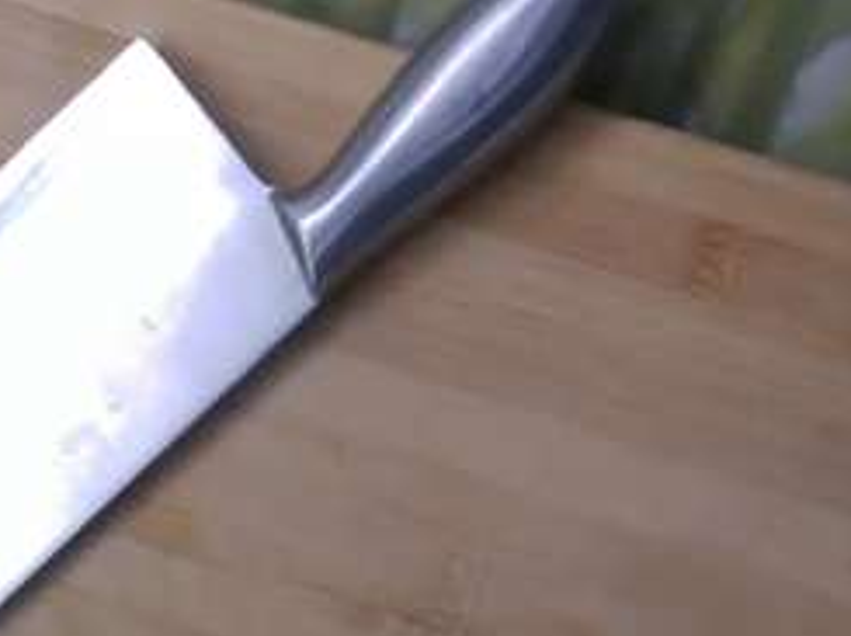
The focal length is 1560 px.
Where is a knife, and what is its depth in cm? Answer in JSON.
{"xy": [105, 286], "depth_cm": 40.8}
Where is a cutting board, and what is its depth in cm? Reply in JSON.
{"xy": [609, 488], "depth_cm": 39.9}
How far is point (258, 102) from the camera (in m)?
0.408
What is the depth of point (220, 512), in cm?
41.0
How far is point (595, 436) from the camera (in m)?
0.399
